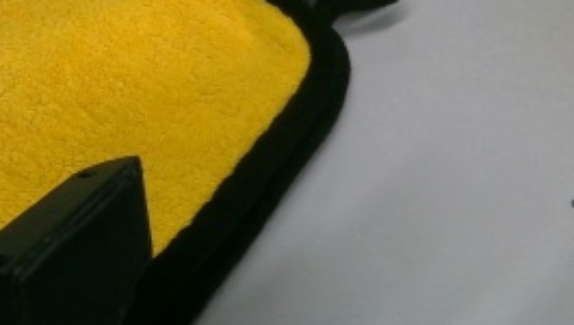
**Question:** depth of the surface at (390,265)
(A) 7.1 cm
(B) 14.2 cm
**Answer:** (B) 14.2 cm

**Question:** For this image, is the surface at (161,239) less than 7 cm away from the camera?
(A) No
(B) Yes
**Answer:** (A) No

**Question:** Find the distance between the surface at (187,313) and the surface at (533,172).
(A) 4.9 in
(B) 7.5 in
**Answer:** (A) 4.9 in

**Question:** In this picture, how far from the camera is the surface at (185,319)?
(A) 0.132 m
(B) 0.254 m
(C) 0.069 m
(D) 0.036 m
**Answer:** (A) 0.132 m

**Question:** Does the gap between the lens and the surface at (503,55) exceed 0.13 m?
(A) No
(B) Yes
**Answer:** (B) Yes

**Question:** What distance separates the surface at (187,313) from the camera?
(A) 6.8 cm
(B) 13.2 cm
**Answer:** (B) 13.2 cm

